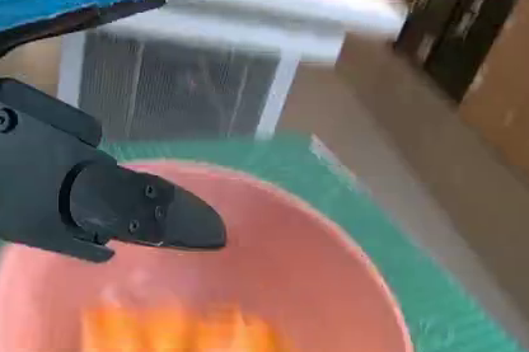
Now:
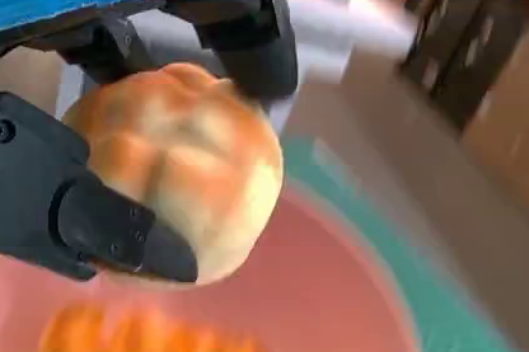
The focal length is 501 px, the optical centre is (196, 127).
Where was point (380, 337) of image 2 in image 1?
[379, 332]
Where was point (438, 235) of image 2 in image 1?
[438, 208]
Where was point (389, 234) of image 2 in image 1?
[387, 224]
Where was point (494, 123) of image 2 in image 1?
[489, 94]
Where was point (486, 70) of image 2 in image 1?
[479, 41]
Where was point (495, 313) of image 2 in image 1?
[497, 281]
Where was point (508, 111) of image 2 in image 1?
[502, 80]
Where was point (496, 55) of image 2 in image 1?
[488, 25]
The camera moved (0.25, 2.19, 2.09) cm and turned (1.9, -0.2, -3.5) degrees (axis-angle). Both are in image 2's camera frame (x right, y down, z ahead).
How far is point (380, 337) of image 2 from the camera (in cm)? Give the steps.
Match in image 1: (379, 332)
Lens distortion: small
With the camera's turn undone = (379, 332) rotated by (-1.9, 0.2, 3.5) degrees = (370, 363)
Disparity in y = 363 − 337 = 26 px
Pixels from centre = 363 − 127 = 236 px
Depth = (focal length × move down − pixels from centre × move ahead) / disparity = (501 × 2.19 − 236 × 2.09) / 26 = (1097.19 − 493.24) / 26 = 603.95 / 26 = 23.2 cm
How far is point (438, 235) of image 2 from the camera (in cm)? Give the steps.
Match in image 1: (438, 208)
Lens distortion: small
With the camera's turn undone = (438, 208) rotated by (-1.9, 0.2, 3.5) degrees = (436, 240)
Disparity in y = 240 − 235 = 5 px, too small to triangulate
Estimated depth ≈ 190.4 cm
